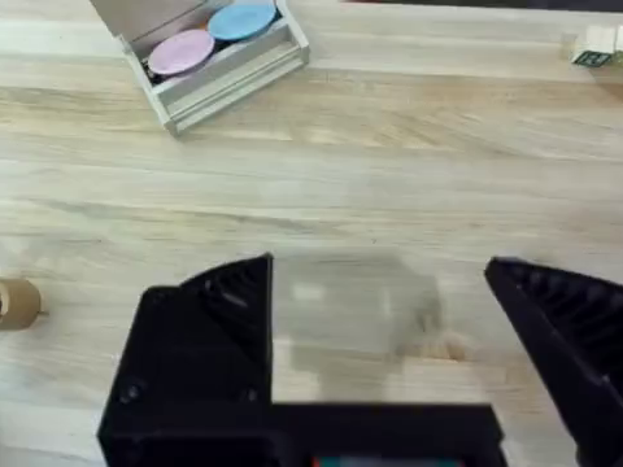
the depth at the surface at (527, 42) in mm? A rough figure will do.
571 millimeters
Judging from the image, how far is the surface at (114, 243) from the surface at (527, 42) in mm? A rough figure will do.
531 millimeters
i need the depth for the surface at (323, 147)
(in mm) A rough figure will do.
550 millimeters
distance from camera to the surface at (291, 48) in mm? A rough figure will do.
541 millimeters
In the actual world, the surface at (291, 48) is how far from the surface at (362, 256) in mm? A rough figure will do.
249 millimeters
